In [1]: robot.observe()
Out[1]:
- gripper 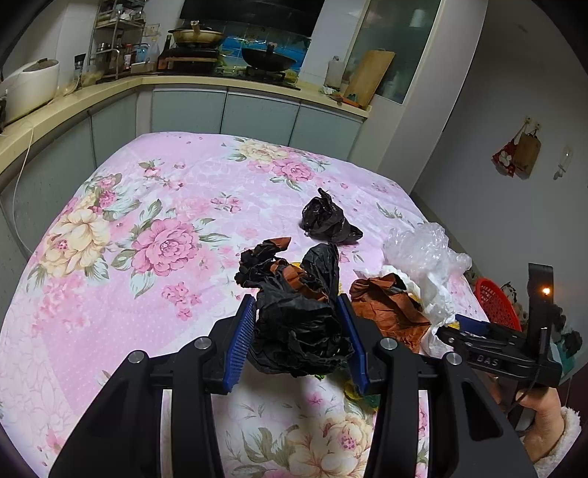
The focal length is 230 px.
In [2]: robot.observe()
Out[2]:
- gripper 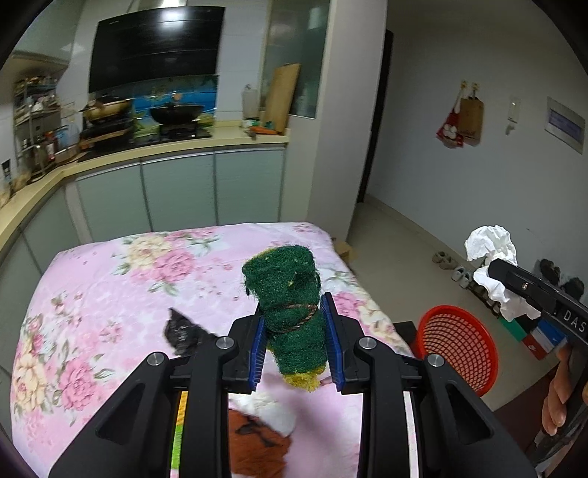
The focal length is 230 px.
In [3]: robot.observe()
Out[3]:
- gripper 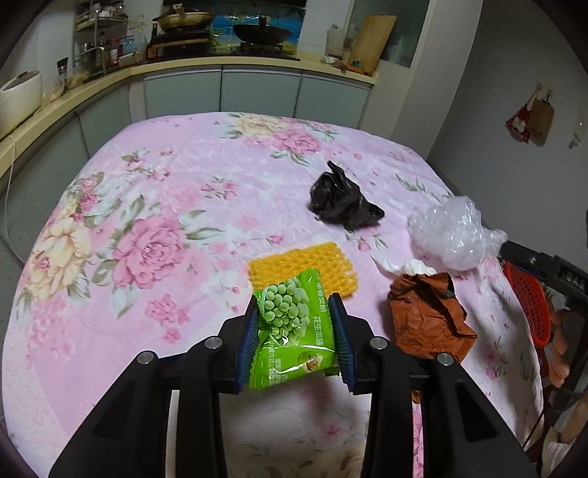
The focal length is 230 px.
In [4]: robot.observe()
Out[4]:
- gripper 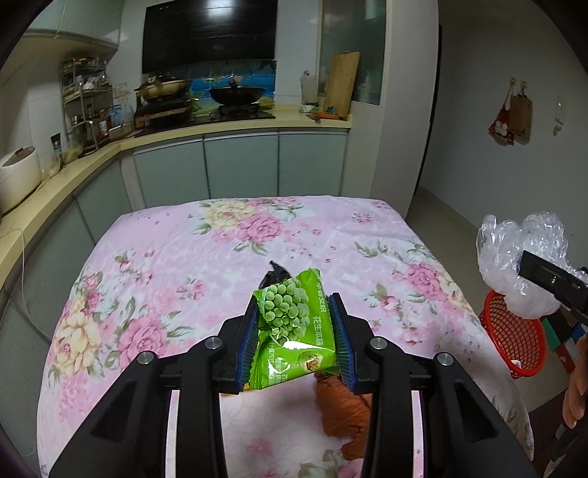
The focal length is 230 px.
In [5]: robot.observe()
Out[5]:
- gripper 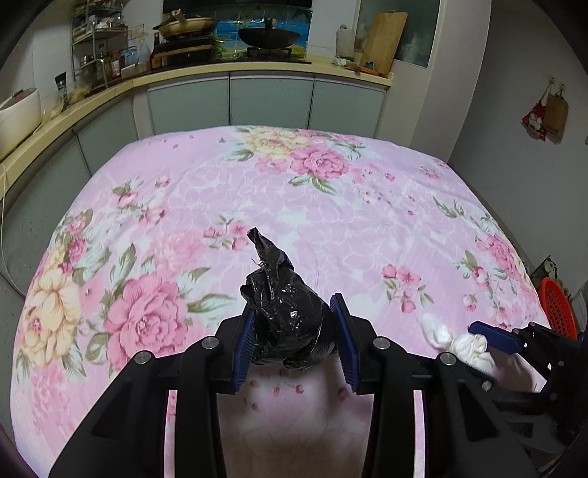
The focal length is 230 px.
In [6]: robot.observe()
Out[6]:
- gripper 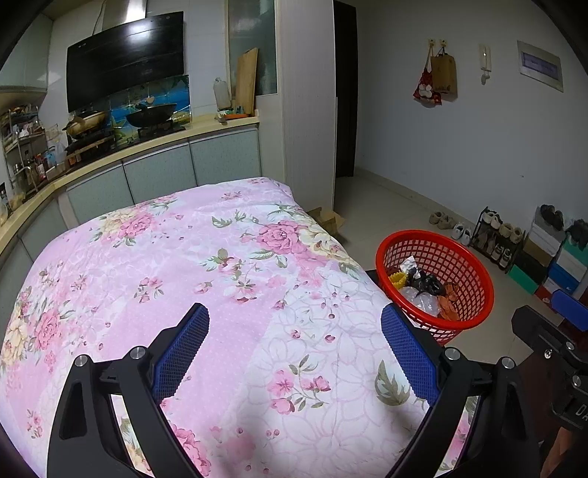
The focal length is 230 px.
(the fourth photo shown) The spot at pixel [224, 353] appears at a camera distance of 7.0 centimetres.
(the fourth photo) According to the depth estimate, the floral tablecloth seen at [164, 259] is 32.8 centimetres from the camera.
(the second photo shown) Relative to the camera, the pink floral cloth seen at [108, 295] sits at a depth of 28.0 centimetres.
